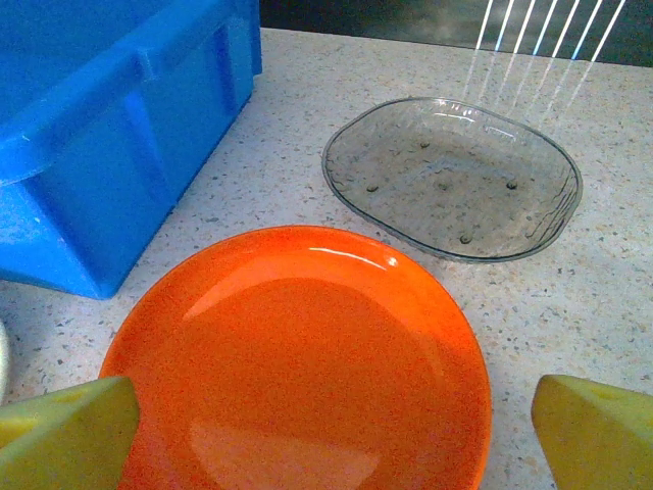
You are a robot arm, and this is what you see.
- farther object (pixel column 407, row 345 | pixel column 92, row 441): pixel column 407, row 345
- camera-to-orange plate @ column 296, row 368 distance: 17.2 cm
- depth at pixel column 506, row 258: 19.3 cm
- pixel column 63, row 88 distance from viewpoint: 13.8 cm
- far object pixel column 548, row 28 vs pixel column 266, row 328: pixel column 548, row 28
